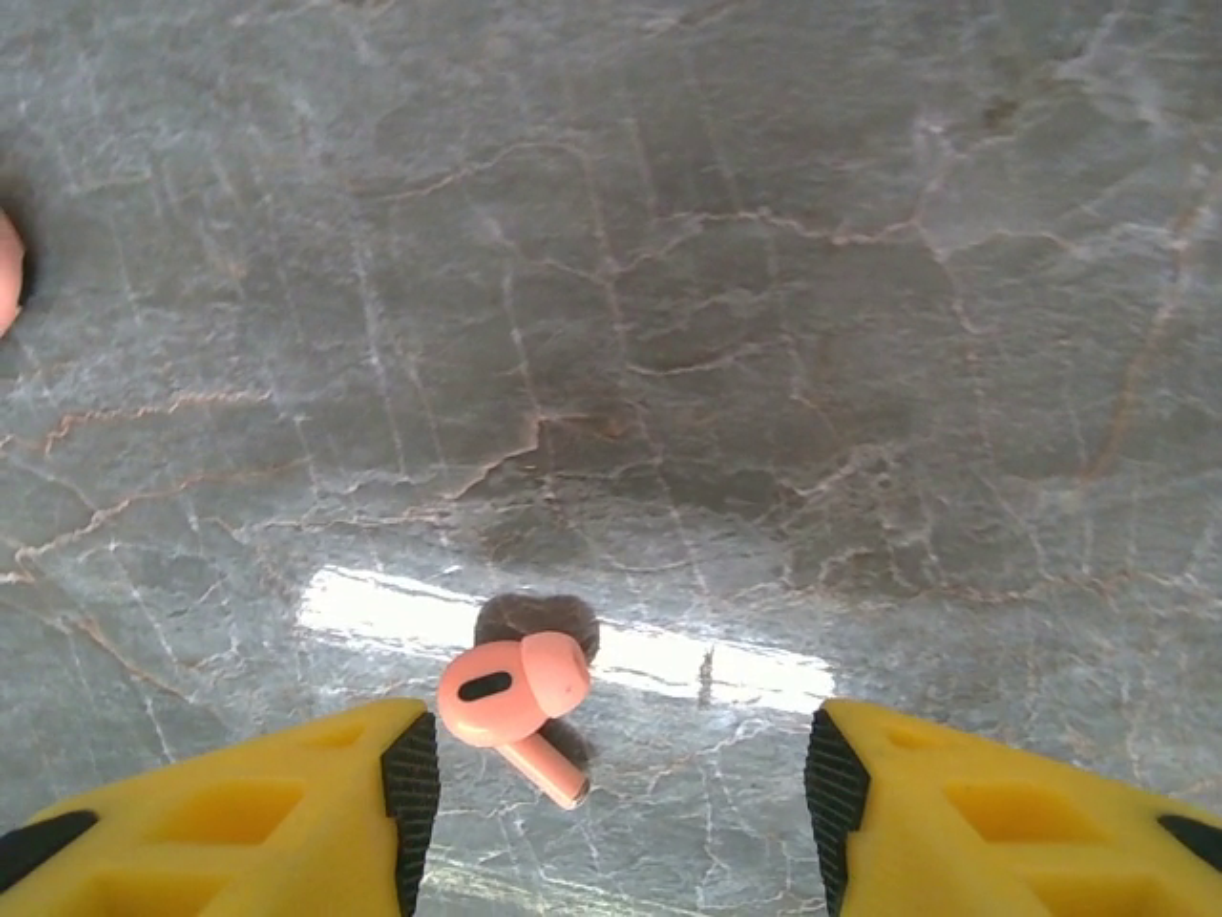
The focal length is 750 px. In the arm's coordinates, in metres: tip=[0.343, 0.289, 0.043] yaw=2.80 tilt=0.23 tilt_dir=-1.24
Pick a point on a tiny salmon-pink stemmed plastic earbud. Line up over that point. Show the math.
Tiny salmon-pink stemmed plastic earbud: at (503, 688)
Spot straight below the gripper: (644, 635)
Offset right in the image ≈ -0.020 m
Offset up in the image ≈ -0.004 m
Image right, in the arm's axes = (cos(yaw), sin(yaw)) = (cos(2.80), sin(2.80)) = (-0.942, 0.335)
Image up, in the arm's axes = (-sin(yaw), cos(yaw)) = (-0.335, -0.942)
Move = offset right × image right + offset up × image up = -0.020 × (-0.942, 0.335) + (-0.004) × (-0.335, -0.942) = (0.020, -0.003) m
Target = tip + move = (0.343, 0.289) + (0.020, -0.003) = (0.363, 0.286) m
Length of the move = √(0.020² + (-0.003)²) = 0.02022 m
Lined up already (within 0.02 m)? 0.02022 ≥ 0.02, so no
